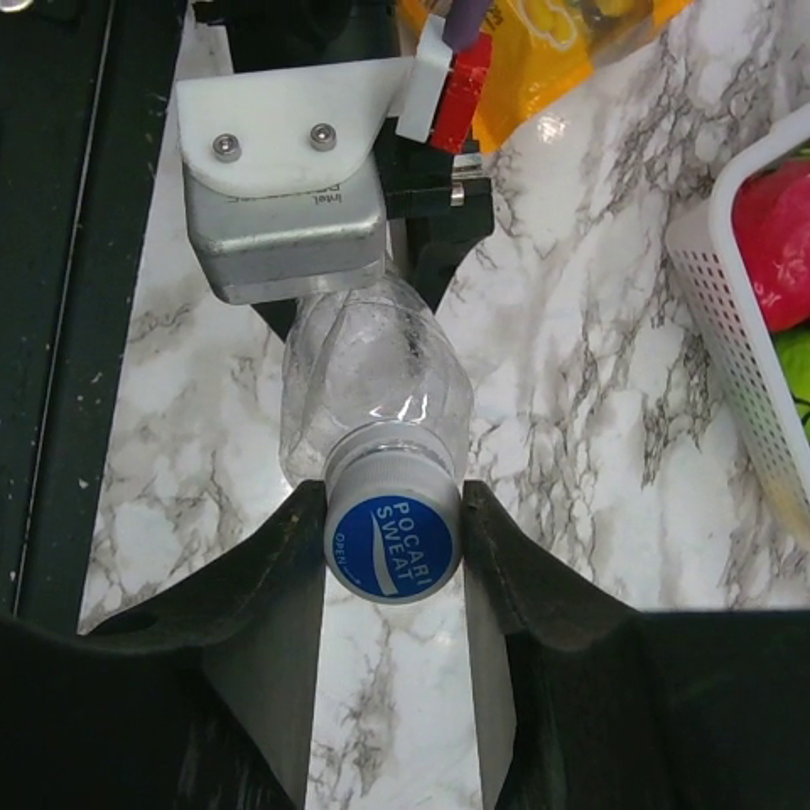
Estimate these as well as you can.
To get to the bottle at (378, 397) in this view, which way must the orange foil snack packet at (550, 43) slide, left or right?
Left

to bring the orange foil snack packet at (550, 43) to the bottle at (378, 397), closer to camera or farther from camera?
Closer

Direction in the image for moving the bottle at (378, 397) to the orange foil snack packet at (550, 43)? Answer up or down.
Up

